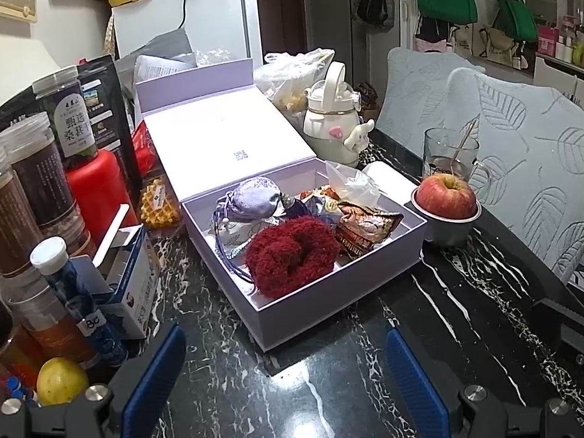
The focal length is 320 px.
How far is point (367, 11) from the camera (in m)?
1.818
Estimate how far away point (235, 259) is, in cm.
38.4
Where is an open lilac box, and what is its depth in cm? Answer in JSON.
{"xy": [339, 301], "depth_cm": 31.6}
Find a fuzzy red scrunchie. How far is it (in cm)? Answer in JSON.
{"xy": [289, 254], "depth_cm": 31.3}
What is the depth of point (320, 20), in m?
3.039
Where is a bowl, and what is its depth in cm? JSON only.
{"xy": [448, 229], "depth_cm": 35.5}
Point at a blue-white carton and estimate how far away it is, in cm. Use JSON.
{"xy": [131, 285], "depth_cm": 30.0}
